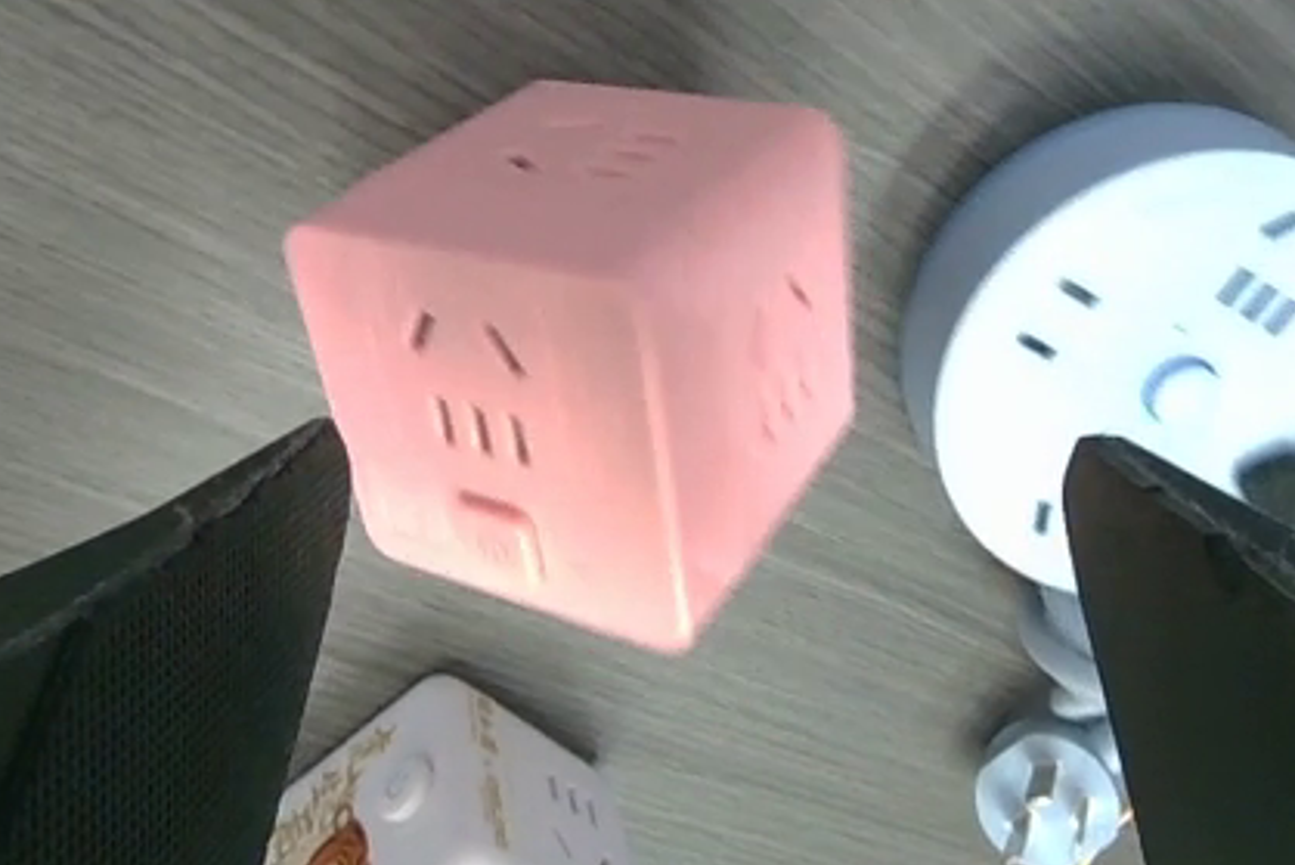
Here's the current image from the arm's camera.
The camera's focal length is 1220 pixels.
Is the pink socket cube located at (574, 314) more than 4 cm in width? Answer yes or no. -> yes
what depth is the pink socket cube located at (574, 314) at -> It's 0.145 m away.
